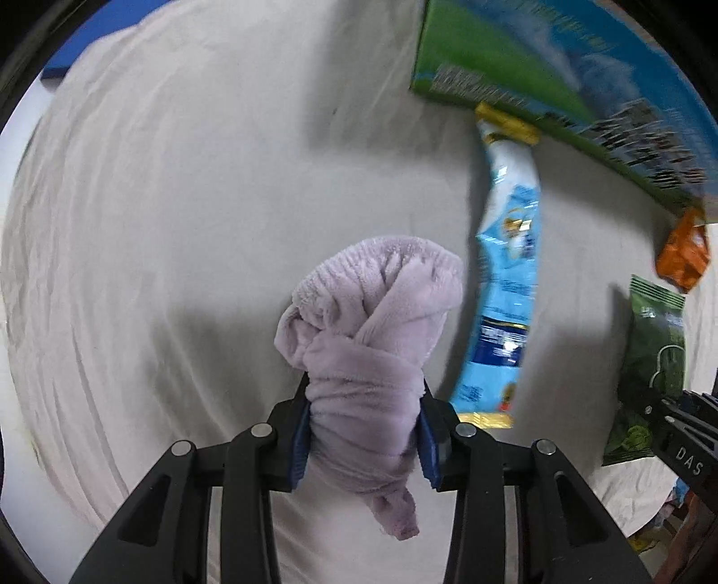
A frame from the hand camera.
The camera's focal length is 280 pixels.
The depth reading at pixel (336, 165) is 4.9 in.
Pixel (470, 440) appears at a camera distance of 2.7 in.
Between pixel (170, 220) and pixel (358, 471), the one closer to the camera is pixel (358, 471).
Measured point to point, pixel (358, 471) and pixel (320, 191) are 4.7 in apart.
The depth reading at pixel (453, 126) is 4.8 in.
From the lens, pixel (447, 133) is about 4.8 in away.
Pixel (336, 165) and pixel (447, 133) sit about 2.5 in from each other.
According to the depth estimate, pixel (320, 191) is 4.9 in from the camera.
